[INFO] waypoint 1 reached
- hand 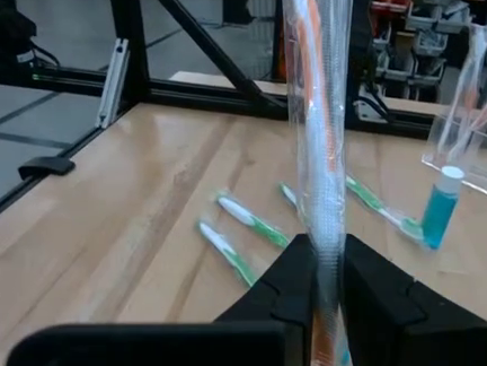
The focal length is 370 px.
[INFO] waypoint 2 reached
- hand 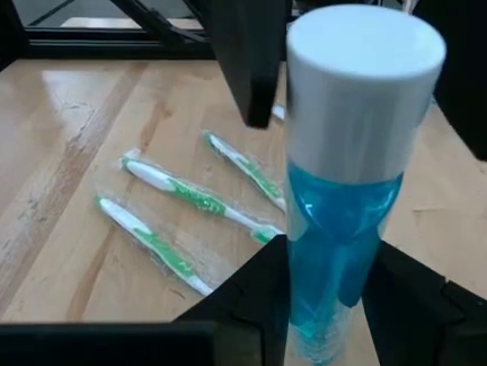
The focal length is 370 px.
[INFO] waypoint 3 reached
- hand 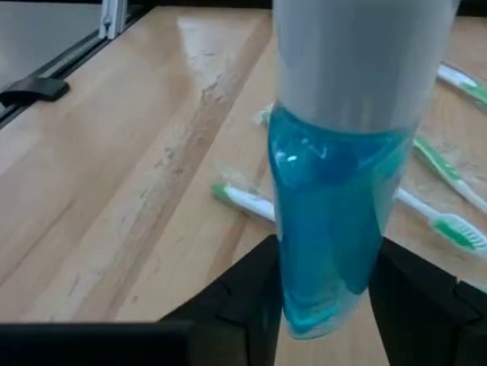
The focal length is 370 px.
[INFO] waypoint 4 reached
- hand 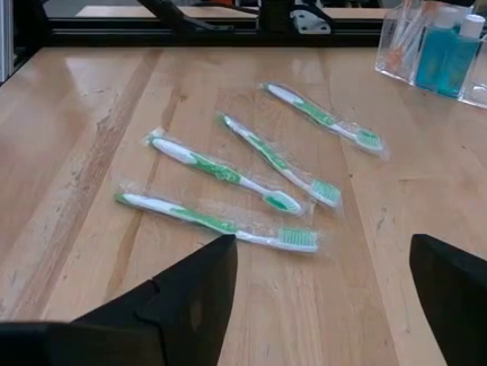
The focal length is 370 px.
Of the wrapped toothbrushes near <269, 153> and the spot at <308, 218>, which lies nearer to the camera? spot at <308, 218>
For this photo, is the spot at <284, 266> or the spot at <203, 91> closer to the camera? spot at <284, 266>
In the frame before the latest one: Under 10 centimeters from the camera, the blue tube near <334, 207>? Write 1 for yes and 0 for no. 1
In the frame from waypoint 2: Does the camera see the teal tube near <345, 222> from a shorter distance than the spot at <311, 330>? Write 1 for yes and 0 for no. 1
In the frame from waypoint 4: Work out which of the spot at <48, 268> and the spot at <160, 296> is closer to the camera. spot at <160, 296>
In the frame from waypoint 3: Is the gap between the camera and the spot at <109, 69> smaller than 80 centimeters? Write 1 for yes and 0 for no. 1
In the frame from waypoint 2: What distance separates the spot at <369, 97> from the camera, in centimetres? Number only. 4.2
